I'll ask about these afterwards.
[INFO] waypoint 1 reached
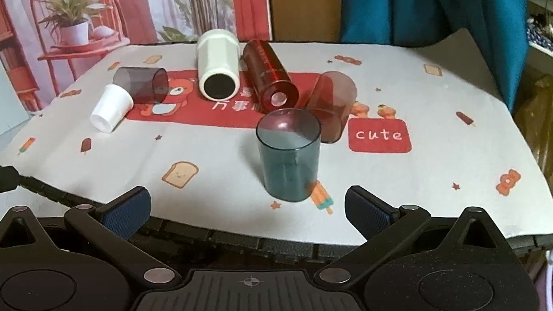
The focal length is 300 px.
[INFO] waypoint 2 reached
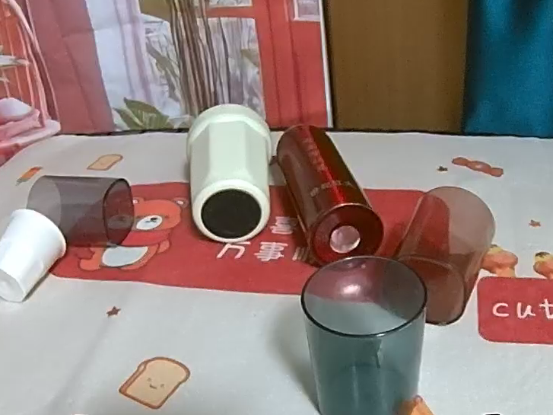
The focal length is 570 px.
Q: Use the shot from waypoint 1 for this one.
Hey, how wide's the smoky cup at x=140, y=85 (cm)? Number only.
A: 6.8
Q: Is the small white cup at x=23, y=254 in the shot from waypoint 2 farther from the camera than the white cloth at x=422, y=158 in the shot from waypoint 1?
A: Yes.
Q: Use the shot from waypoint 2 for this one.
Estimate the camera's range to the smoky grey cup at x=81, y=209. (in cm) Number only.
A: 50.0
